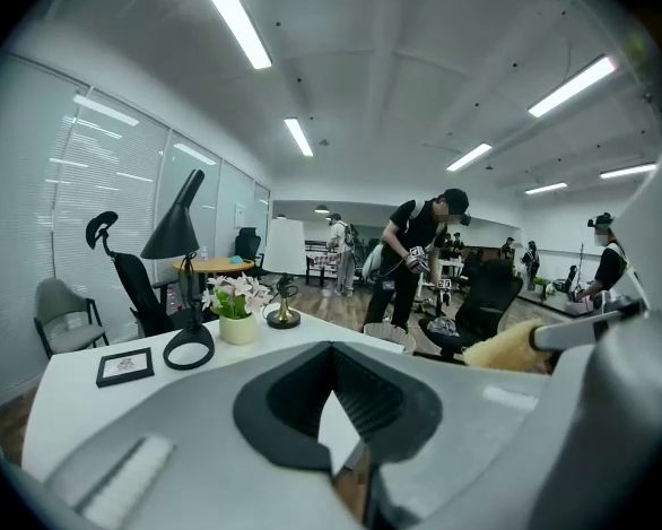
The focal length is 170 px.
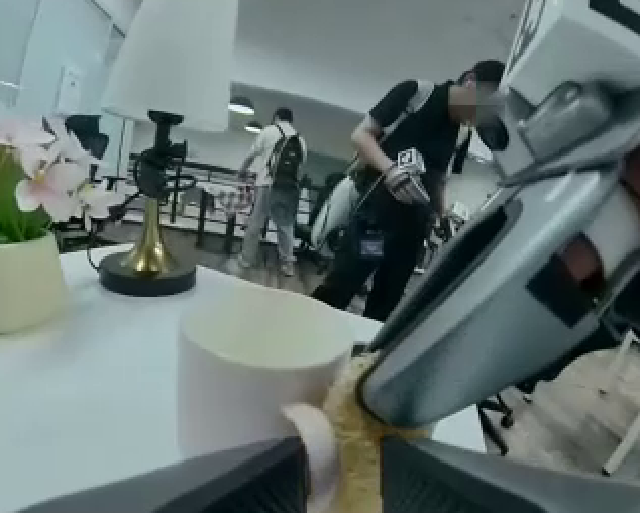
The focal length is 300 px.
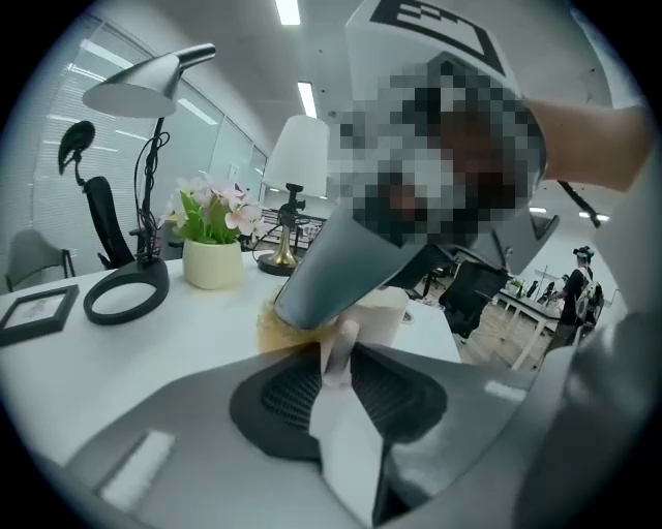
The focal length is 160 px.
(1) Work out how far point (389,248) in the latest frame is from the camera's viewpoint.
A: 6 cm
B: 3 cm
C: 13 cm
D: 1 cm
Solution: A
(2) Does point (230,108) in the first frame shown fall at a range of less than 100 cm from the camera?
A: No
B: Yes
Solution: A
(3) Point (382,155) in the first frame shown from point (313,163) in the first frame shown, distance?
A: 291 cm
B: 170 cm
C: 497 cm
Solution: B
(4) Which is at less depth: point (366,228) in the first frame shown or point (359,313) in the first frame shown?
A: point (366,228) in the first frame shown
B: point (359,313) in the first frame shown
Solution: B
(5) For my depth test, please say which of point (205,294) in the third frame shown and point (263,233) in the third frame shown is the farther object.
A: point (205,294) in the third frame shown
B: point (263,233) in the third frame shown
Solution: B
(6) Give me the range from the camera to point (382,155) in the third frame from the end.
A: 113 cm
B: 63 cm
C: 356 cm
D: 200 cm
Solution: C
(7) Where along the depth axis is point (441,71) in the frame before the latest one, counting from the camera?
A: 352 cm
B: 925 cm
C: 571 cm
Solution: A
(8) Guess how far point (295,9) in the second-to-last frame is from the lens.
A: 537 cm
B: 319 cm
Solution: B
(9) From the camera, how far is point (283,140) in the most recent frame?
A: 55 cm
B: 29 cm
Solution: B
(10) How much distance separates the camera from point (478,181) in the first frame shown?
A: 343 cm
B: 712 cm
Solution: A
